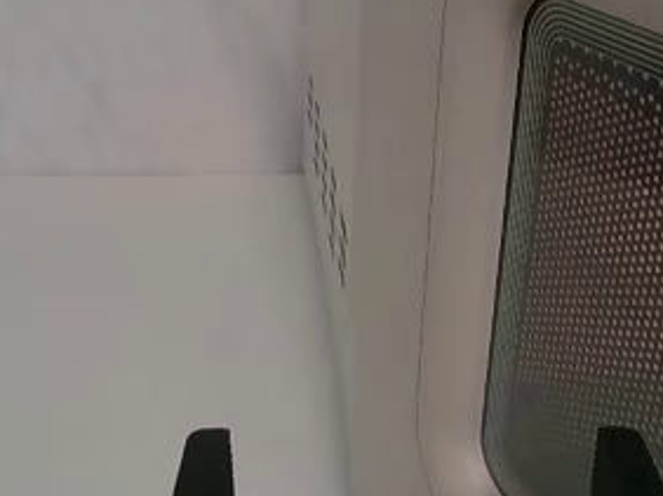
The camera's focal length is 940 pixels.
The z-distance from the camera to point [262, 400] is 15.4 inches.
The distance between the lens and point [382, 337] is 10.6 inches.
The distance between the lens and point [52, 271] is 18.6 inches.
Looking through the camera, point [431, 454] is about 10.6 inches away.
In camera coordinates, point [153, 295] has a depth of 18.1 inches.
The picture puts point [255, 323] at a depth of 17.3 inches.
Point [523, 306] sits 8.6 inches from the camera.
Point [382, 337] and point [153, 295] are 8.4 inches apart.
